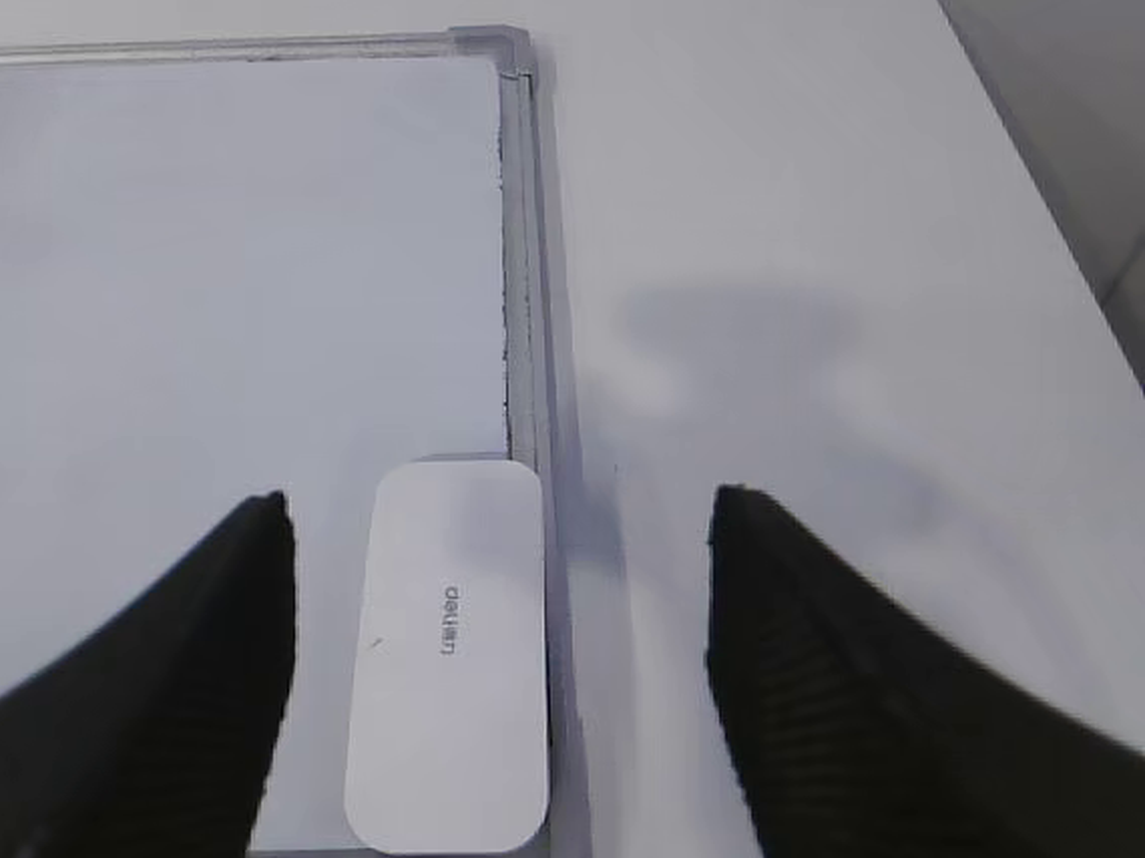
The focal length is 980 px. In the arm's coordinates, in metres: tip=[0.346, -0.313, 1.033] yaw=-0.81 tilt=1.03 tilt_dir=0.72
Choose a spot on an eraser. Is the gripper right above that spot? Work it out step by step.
Eraser: at (448, 686)
Going straight down, the gripper lands at: (448, 833)
Error right in the picture ~ -0.001 m
Error up in the picture ~ 0.041 m
Picture right, in the arm's axes = (cos(yaw), sin(yaw)) = (cos(-0.81), sin(-0.81)) = (0.689, -0.724)
Picture up, in the arm's axes = (-sin(yaw), cos(yaw)) = (0.724, 0.689)
Move = error right * picture right + error up * picture up = -0.001 * (0.689, -0.724) + 0.041 * (0.724, 0.689) = (0.029, 0.029) m
New position = tip + move = (0.346, -0.313) + (0.029, 0.029) = (0.375, -0.284) m
Distance to move = sqrt(0.029**2 + 0.029**2) = 0.041 m
Lined up (within 0.02 m)? 0.041 >= 0.02, so no
